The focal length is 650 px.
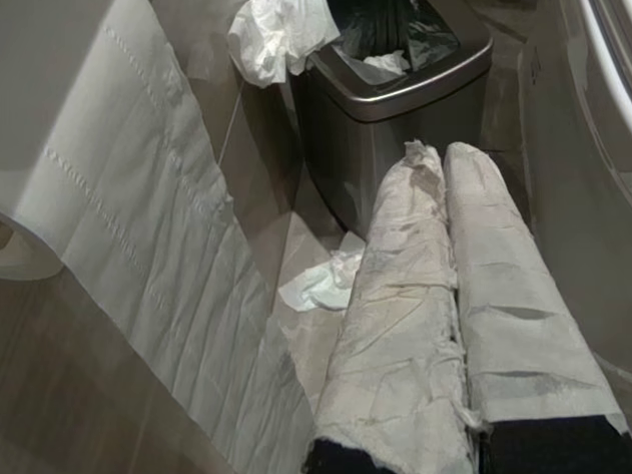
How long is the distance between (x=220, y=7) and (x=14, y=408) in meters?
0.414

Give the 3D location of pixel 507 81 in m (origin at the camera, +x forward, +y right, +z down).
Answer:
(1.017, 0.311, -0.249)

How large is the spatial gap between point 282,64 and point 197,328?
405 millimetres

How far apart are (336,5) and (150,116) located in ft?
1.842

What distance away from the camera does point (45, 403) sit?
0.378 m

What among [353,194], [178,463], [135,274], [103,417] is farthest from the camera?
[353,194]

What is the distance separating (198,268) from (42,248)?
0.112 metres

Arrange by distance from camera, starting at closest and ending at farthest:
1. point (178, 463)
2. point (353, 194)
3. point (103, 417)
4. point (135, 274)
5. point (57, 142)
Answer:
point (57, 142) → point (135, 274) → point (103, 417) → point (178, 463) → point (353, 194)

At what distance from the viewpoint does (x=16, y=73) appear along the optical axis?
204 mm

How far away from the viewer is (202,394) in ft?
1.144

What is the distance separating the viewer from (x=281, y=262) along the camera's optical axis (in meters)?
0.957

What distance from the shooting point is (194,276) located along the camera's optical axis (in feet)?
1.021

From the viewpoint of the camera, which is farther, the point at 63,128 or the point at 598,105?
the point at 598,105

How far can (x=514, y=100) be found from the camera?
99.8cm

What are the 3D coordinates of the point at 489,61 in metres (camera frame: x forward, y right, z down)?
(0.662, 0.183, -0.183)

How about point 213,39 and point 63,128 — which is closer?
point 63,128

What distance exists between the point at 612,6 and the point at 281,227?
1.912 ft

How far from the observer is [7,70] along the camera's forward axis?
0.203m

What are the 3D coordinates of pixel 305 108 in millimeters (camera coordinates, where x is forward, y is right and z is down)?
(754, -9, -148)

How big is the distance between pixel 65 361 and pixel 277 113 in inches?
20.55

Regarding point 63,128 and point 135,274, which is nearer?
point 63,128

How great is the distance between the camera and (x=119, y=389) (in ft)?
1.506

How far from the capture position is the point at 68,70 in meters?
0.211
